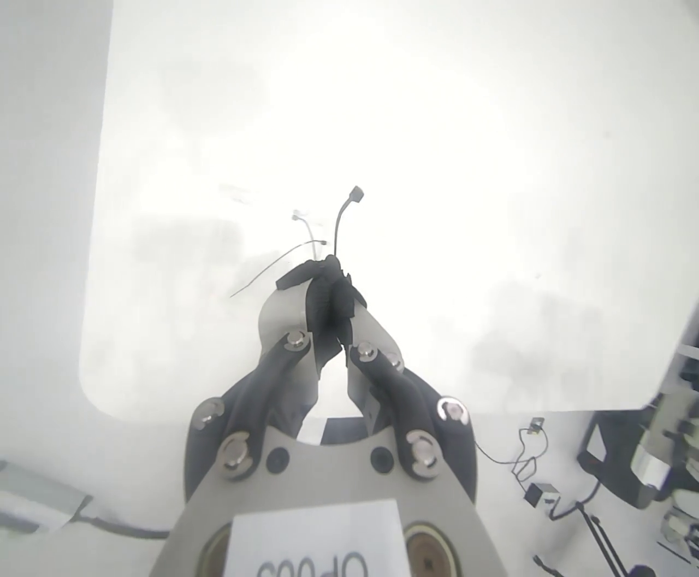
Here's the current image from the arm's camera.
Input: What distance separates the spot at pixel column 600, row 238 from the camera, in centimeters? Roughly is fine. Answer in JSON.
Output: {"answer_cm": 37}
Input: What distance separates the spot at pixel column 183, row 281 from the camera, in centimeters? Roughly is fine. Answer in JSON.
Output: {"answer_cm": 20}
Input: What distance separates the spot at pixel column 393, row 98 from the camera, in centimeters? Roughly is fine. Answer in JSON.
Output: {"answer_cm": 23}
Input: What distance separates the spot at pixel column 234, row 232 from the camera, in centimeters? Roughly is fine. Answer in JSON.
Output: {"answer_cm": 20}
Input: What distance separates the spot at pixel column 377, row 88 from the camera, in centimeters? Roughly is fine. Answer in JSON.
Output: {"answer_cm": 22}
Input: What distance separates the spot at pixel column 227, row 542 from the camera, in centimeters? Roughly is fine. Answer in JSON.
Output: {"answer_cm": 5}
